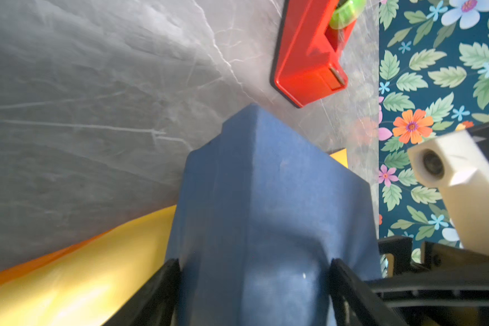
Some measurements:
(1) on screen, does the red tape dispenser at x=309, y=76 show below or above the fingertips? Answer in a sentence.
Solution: In the camera image, the red tape dispenser at x=309, y=76 is above the fingertips.
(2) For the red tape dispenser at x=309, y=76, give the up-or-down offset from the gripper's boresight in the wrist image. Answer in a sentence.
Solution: The vertical component of the red tape dispenser at x=309, y=76's offset from the gripper axis, in the wrist image, is 7.5 cm up.
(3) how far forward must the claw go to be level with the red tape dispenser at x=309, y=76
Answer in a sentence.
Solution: Only counting the approach direction, the red tape dispenser at x=309, y=76 is forward of the fingertip plane by 14.9 cm.
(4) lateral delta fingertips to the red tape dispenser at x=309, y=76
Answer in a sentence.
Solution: The arm's lateral step to align the jaws with the red tape dispenser at x=309, y=76 is 5.2 cm right.
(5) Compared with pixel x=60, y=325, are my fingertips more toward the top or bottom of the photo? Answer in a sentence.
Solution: The fingertips are closer to the top edge than pixel x=60, y=325.
